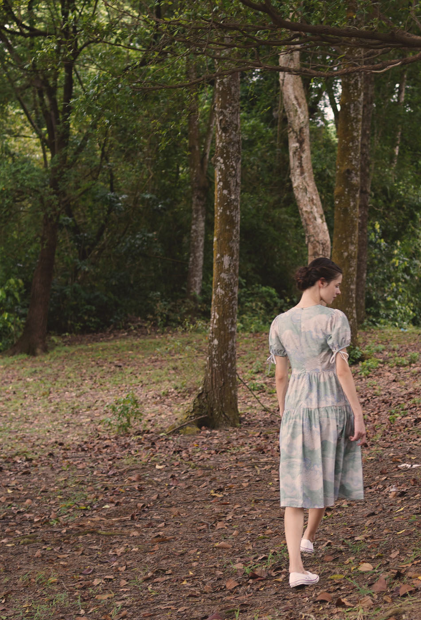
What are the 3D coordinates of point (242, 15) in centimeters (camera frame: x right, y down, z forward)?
(26, -237, 479)

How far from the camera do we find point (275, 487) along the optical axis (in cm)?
614

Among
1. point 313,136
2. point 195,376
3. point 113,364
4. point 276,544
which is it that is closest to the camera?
point 276,544

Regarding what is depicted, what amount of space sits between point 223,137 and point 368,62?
7.07 meters

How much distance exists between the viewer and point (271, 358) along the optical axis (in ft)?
13.6

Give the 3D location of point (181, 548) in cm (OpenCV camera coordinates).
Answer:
(-24, 196, 491)

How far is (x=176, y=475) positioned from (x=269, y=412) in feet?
9.00

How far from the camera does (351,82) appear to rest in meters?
10.6

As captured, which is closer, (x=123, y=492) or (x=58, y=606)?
(x=58, y=606)

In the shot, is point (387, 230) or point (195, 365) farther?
point (387, 230)

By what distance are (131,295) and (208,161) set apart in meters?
5.25

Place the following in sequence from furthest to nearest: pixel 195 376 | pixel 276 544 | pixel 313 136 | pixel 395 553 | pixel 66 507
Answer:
pixel 313 136
pixel 195 376
pixel 66 507
pixel 276 544
pixel 395 553

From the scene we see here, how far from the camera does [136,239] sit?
2005 centimetres

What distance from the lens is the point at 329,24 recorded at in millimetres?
5203

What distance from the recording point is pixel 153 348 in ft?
52.8

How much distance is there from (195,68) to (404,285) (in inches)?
539

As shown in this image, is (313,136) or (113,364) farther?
(313,136)

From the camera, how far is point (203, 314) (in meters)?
19.7

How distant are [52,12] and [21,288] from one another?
7817 millimetres

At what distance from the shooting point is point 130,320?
20.4 metres

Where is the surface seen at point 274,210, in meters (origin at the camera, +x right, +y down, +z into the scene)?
(2.11, -3.28, 19.66)

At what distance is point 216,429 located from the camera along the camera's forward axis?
27.2 feet

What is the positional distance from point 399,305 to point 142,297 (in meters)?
8.51
